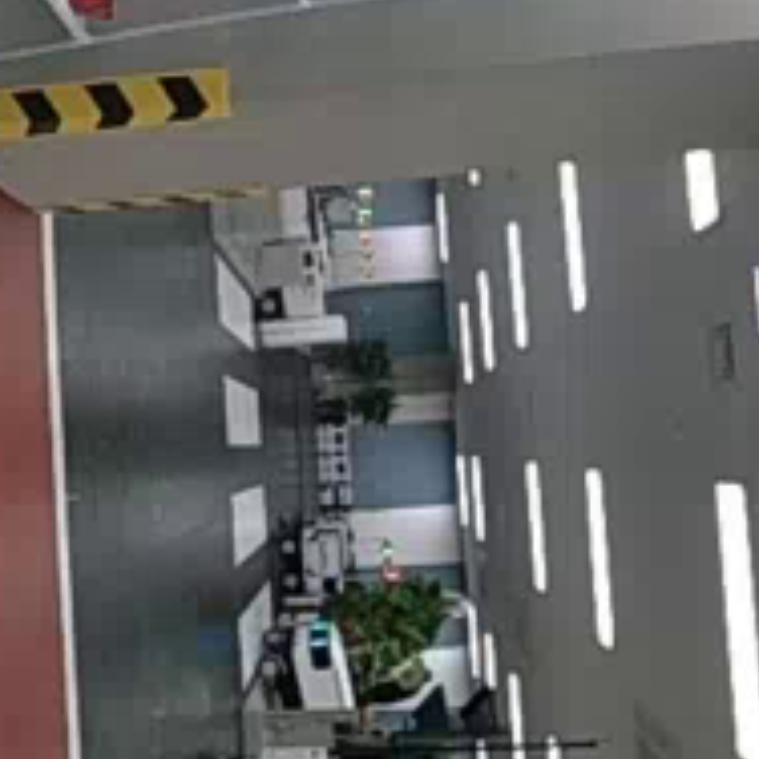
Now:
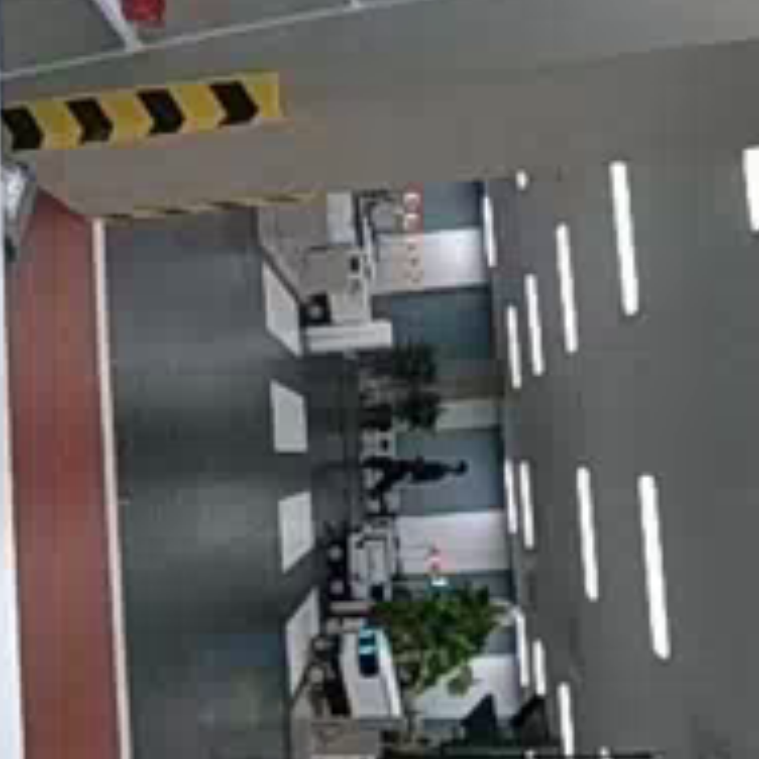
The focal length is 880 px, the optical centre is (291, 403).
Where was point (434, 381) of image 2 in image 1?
[387, 376]
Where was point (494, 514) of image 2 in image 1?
[446, 508]
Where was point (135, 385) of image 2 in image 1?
[84, 382]
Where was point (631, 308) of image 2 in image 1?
[579, 306]
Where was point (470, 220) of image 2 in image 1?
[423, 216]
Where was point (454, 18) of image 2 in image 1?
[402, 17]
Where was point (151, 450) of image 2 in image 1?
[100, 445]
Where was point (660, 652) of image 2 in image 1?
[604, 642]
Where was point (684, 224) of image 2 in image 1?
[629, 223]
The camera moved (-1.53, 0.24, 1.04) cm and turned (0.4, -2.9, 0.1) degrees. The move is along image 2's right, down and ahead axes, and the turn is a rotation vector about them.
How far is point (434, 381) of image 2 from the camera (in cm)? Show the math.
In image 1: (387, 376)
Lens distortion: small
Corrected for the turn = (387, 376) rotated by (-0.4, 2.9, -0.1) degrees = (432, 382)
Shift in x = 432 - 434 = -2 px, too small to triangulate
Depth ~ 1101.7 cm
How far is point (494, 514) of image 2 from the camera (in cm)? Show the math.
In image 1: (446, 508)
Lens distortion: small
Corrected for the turn = (446, 508) rotated by (-0.4, 2.9, -0.1) degrees = (493, 515)
Shift in x = 493 - 494 = -1 px, too small to triangulate
Depth ~ 1084.0 cm
